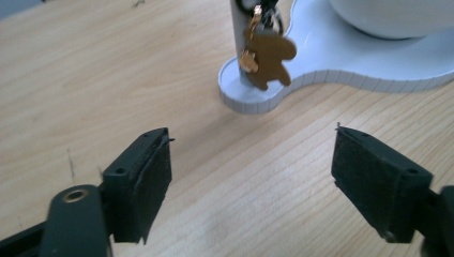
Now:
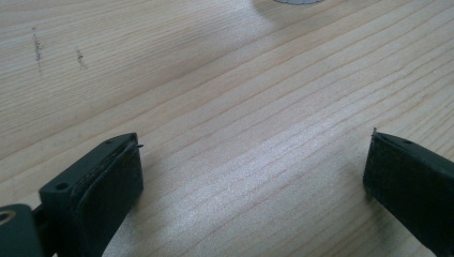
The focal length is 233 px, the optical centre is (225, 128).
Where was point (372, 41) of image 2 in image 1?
[307, 144]
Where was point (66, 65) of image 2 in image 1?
[92, 181]
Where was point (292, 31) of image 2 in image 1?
[249, 140]
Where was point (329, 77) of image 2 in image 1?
[273, 180]
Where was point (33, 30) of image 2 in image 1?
[68, 151]
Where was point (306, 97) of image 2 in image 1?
[256, 199]
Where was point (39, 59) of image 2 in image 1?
[73, 176]
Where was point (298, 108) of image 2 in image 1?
[250, 208]
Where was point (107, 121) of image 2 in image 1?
hidden
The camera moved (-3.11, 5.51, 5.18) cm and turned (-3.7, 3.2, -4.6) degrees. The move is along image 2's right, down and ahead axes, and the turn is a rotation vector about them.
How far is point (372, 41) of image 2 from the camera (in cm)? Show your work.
Match in image 1: (307, 144)
Lens distortion: small
Corrected for the turn = (307, 144) rotated by (3.7, -3.2, 4.6) degrees = (292, 135)
Parallax in y = 135 - 41 = 94 px
Pixels from centre = 135 - 128 = 7 px
Depth = (focal length · move down - pixels from centre · move ahead) / parallax = (233 · 5.51 - 7 · 5.18) / 94 = (1283.83 - 36.26) / 94 = 1247.57 / 94 = 13.3 cm
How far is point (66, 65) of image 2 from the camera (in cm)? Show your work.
Match in image 1: (92, 181)
Lens distortion: small
Corrected for the turn = (92, 181) rotated by (3.7, -3.2, 4.6) degrees = (72, 155)
Parallax in y = 155 - 65 = 90 px
Pixels from centre = 155 - 128 = 27 px
Depth = (focal length · move down - pixels from centre · move ahead) / parallax = (233 · 5.51 - 27 · 5.18) / 90 = (1283.83 - 139.86) / 90 = 1143.97 / 90 = 12.7 cm
